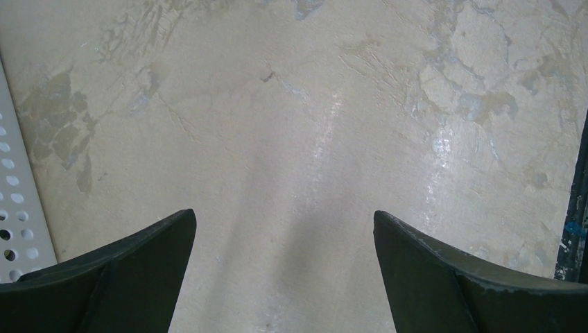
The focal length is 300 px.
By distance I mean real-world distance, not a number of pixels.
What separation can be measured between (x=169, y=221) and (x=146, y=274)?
0.086 ft

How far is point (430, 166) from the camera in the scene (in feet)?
0.78

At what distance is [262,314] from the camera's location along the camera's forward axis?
223 mm

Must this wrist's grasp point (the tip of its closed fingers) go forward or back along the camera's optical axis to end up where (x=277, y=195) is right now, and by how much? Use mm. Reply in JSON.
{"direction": "forward", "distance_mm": 91}

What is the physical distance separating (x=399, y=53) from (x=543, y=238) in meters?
0.18

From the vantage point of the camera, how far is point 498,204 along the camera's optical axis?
229 millimetres

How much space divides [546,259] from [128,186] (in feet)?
1.08

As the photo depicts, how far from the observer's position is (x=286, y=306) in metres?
0.22

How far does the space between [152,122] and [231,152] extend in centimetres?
7.5

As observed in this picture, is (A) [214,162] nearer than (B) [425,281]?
No

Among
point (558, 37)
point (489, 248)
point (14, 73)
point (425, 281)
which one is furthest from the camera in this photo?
point (14, 73)

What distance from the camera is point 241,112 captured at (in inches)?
10.01

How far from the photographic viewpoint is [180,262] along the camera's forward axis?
13.0 centimetres

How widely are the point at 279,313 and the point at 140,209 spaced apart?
13.8 centimetres

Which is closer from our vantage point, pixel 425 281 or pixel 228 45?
pixel 425 281

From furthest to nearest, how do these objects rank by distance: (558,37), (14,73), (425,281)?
1. (14,73)
2. (558,37)
3. (425,281)

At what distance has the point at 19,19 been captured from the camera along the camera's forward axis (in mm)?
284

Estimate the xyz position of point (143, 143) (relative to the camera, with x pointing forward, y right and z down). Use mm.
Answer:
(254, -131, -21)

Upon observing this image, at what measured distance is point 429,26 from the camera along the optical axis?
0.26m

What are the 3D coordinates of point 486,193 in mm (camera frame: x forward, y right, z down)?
(231, 147, 20)

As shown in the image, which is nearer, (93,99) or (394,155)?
(394,155)

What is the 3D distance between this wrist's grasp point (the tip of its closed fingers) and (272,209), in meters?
0.09

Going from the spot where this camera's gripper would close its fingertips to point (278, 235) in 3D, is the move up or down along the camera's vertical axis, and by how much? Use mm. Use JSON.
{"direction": "down", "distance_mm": 28}

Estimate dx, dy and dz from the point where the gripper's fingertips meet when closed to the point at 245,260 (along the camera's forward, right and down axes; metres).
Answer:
(0.083, -0.033, 0.047)

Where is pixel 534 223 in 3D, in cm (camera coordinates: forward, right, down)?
(22.5, 18.0, 4.2)

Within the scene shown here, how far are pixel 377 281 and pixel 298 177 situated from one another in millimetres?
98

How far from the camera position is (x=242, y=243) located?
0.766 ft
